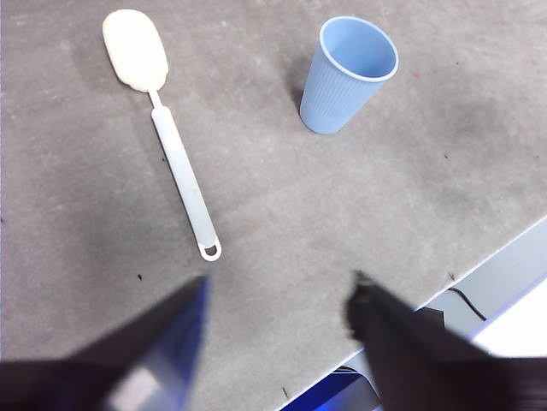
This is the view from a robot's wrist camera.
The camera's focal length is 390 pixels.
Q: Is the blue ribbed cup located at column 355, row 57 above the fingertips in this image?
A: yes
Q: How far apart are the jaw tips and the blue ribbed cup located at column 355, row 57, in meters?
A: 0.363 m
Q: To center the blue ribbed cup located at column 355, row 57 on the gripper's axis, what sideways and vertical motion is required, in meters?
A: right by 0.084 m, up by 0.075 m
